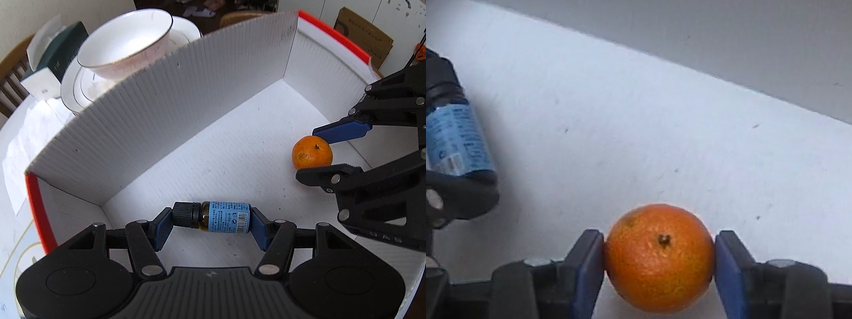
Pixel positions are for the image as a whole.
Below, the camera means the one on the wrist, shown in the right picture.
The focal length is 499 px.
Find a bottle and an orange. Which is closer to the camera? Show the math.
Bottle: pixel (451, 129), depth ≈ 17.9 cm
Orange: pixel (660, 257), depth ≈ 13.6 cm
Compare the depths: 13.6 < 17.9
Closer: orange
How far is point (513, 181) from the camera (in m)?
0.212
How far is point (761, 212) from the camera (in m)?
0.212
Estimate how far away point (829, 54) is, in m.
0.197
